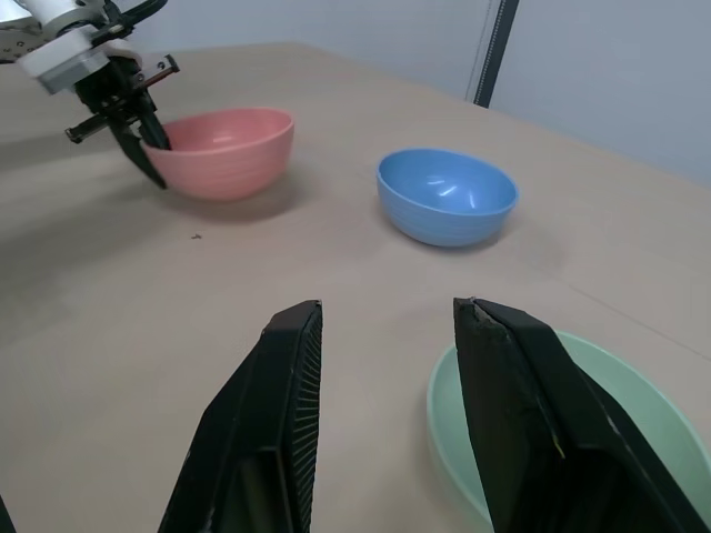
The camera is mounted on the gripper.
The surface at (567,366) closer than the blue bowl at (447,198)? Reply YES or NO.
YES

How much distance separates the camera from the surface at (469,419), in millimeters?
approximately 90 mm

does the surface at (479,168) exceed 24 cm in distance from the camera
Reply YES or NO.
YES

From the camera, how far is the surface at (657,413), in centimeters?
approximately 23.1 cm

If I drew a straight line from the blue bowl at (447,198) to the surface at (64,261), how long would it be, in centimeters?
approximately 34.4 cm

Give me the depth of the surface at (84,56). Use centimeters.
approximately 30.9 cm

